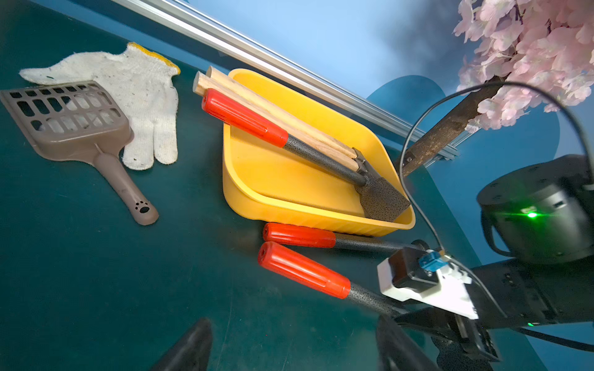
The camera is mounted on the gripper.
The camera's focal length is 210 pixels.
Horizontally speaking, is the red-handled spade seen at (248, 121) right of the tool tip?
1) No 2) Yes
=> 1
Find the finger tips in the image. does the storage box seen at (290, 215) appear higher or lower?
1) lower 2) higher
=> 2
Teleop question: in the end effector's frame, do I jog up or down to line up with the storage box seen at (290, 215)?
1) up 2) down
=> 2
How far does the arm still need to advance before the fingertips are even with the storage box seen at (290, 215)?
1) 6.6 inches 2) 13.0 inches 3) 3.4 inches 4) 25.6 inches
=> 1
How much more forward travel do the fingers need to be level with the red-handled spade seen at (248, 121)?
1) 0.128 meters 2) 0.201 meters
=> 2
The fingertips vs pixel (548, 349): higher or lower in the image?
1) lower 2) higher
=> 2
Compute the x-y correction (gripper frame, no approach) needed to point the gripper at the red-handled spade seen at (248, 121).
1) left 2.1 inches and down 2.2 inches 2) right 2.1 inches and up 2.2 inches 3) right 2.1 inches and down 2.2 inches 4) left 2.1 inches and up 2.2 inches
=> 4
